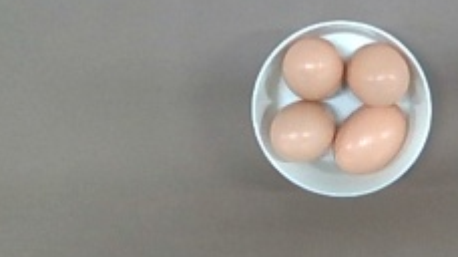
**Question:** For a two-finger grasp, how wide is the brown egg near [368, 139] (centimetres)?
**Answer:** 4.4 centimetres.

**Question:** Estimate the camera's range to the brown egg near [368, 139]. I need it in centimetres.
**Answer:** 51.6 centimetres.

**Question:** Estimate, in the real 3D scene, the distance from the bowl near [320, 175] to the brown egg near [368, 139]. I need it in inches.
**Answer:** 1.7 inches.

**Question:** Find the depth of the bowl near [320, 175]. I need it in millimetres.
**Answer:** 527 millimetres.

